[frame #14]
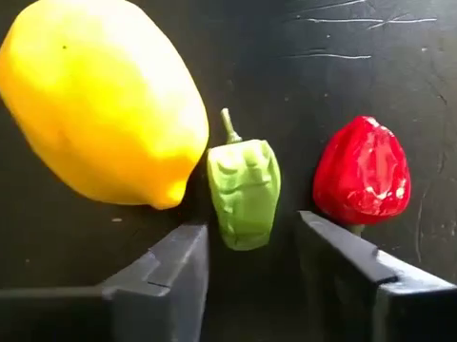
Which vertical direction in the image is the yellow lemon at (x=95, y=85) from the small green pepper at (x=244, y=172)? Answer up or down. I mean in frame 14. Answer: up
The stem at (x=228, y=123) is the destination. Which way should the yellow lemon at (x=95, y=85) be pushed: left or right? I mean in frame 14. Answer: right
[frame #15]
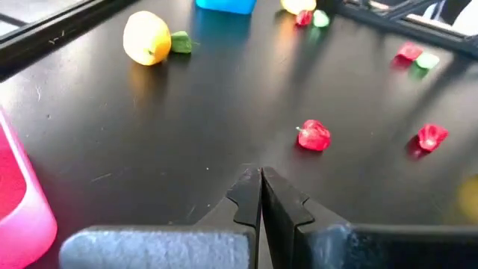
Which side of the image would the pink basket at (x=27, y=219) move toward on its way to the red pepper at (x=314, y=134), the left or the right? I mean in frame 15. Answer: right
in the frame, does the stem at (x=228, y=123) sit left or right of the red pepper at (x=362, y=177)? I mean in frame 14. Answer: left
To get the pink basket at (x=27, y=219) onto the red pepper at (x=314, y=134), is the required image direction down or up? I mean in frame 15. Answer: up
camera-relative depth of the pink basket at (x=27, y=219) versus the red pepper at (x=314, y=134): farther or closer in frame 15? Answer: closer
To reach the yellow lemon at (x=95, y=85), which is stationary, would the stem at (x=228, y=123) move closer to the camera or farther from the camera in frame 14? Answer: closer
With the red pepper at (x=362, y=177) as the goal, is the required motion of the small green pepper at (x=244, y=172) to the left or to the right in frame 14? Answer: right
